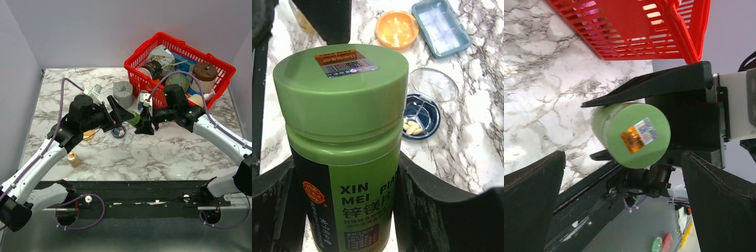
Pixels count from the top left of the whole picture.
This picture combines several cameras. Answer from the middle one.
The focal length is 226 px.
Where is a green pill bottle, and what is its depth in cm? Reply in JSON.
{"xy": [341, 115], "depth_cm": 6.6}
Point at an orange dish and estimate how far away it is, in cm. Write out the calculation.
Position in the image: (398, 30)
Endpoints: (375, 30), (418, 30)
Span in pixels = 418 - 375 = 43 px
Real span ≈ 7.6 cm
Depth = focal length × real span / span in pixels = 226 × 7.6 / 43 = 39.9 cm
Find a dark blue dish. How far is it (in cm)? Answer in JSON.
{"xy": [420, 120], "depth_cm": 35.1}
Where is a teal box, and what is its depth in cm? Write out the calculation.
Position in the image: (441, 26)
Endpoints: (422, 36), (457, 17)
Span in pixels = √((457 - 422)² + (36 - 17)²) = 40 px
Real span ≈ 6.9 cm
Depth = focal length × real span / span in pixels = 226 × 6.9 / 40 = 39.0 cm
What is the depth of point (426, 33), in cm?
39.3
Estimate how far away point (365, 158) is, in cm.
7.7
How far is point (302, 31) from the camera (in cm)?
42.3
